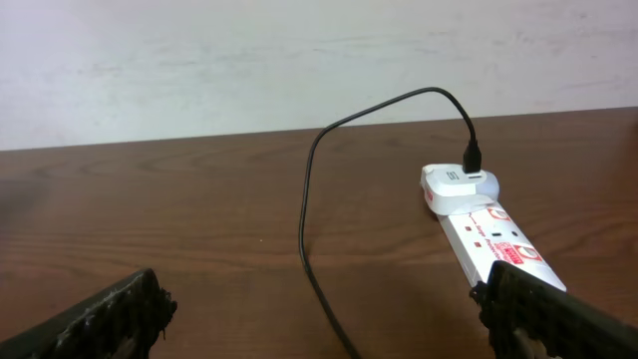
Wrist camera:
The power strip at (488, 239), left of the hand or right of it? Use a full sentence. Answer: To center on the power strip at (488, 239), the arm must translate right.
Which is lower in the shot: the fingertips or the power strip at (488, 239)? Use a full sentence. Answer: In the shot, the fingertips appear lower than the power strip at (488, 239).
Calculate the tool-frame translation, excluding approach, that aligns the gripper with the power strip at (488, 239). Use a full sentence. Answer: In the gripper frame, pointing the fingers straight at the power strip at (488, 239) calls for a shift of 6.3 inches right and 4.2 inches down.
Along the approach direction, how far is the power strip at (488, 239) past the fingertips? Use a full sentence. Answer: The gripper's remaining advance to be level with the power strip at (488, 239) is 7.0 inches.
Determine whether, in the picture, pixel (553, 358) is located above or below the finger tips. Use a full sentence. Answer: In the picture, pixel (553, 358) is below the finger tips.
